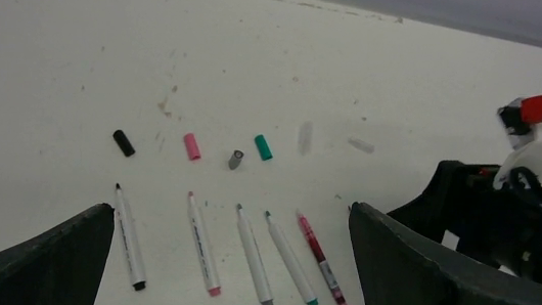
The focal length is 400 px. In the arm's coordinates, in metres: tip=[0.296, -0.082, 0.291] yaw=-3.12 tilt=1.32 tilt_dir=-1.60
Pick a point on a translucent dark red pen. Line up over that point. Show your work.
Translucent dark red pen: at (304, 223)
Spot straight below the gripper: (187, 297)
Gap right in the image ~ 0.125 m
Gap up in the image ~ 0.081 m
Image right, in the arm's axes = (cos(yaw), sin(yaw)) = (cos(-3.12), sin(-3.12)) = (-1.000, -0.022)
Image up, in the arm's axes = (-sin(yaw), cos(yaw)) = (0.022, -1.000)
Move = gap right * image right + gap up * image up = 0.125 * (-1.000, -0.022) + 0.081 * (0.022, -1.000) = (-0.123, -0.084) m
New position = tip + move = (0.296, -0.082) + (-0.123, -0.084) = (0.173, -0.166) m
Distance to move = sqrt((-0.123)**2 + (-0.084)**2) = 0.149 m
Lined up before moving (within 0.02 m)? 0.149 >= 0.02, so no
